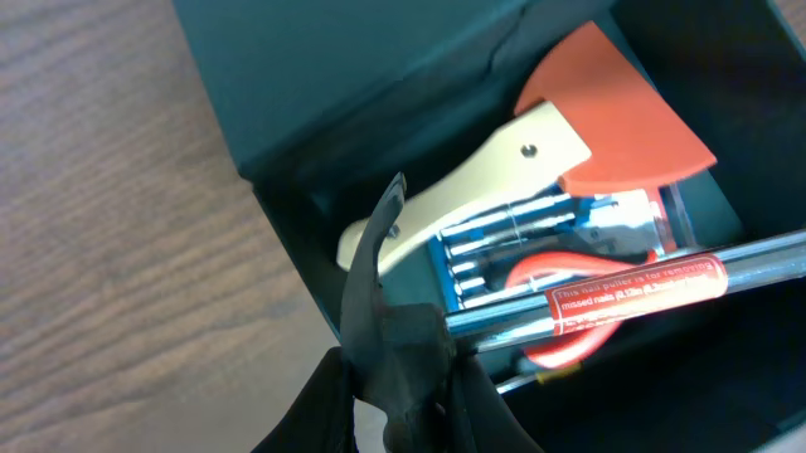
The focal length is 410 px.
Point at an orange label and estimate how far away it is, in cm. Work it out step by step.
Location: (650, 288)
Edges: (552, 312), (725, 270)
Size in pixels = √((725 - 552)² + (312 - 270)²) = 178 px
Actual size ≈ 3.9 cm
Depth = focal length × actual size / size in pixels = 410 × 3.9 / 178 = 9.0 cm
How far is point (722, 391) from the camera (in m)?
0.170
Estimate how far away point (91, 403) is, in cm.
23.3
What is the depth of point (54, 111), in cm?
23.3
